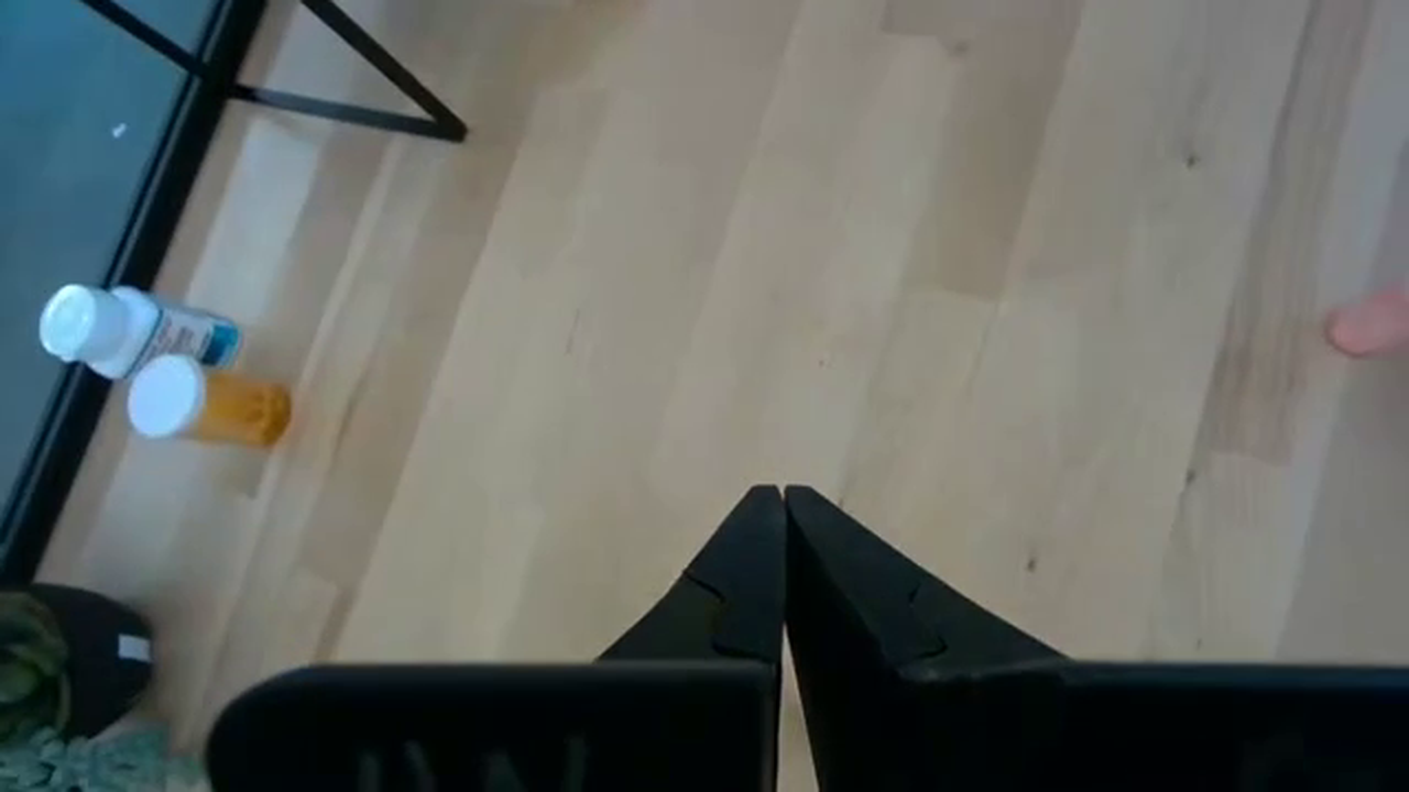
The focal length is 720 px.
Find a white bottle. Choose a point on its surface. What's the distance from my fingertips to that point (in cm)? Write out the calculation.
Where the fingertips would meet: pixel (776, 527), depth ≈ 11.0 cm
White bottle: pixel (104, 328), depth ≈ 38.1 cm
Ahead = object depth - fingertip depth = 38.1 - 11.0 = 27.1 cm
Right of the fingertips ≈ -33.8 cm
Down from the fingertips ≈ -5.9 cm
Distance = sqrt(ahead^2 + right^2 + down^2) = sqrt(27.1^2 + (-33.8)^2 + (-5.9)^2) = 43.7 cm
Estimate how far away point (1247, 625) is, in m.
0.290
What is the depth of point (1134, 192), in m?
0.329
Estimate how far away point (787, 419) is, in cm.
35.4
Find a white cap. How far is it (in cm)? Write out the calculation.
Pixel: (164, 394)
Edges: (166, 355), (166, 436)
Span in the image = 436 - 355 = 81 px
Physical span ≈ 4.5 cm
Distance from the camera = focal length * physical span / span in the image = 720 * 4.5 / 81 = 40.0 cm
